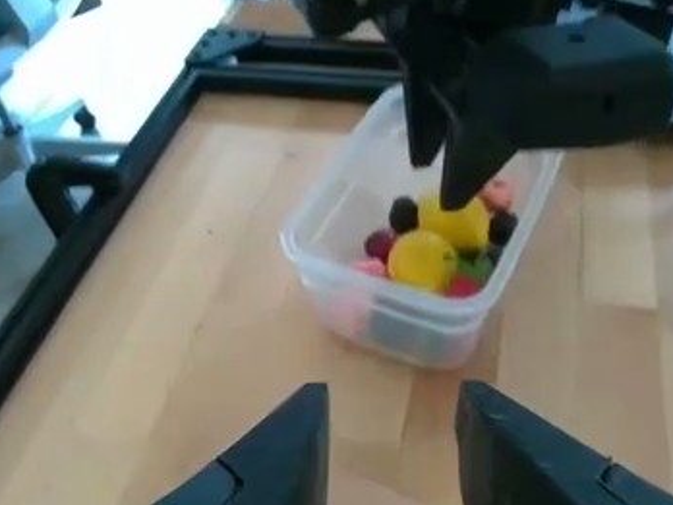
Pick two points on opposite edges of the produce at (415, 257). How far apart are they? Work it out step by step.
Physical size ≈ 4.0 cm
Endpoints: (392, 249), (456, 271)
Size in pixels = √((456 − 392)² + (271 − 249)²) = 68 px
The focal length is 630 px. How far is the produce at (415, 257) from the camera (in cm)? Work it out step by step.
Depth = focal length × physical size ÷ size in pixels = 630 × 4.0 ÷ 68 = 37.1 cm
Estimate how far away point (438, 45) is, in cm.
24.9
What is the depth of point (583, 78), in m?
0.197
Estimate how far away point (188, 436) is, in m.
0.358
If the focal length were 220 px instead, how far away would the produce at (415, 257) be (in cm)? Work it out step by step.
Depth = focal length × physical size ÷ size in pixels = 220 × 4.0 ÷ 68 = 12.9 cm
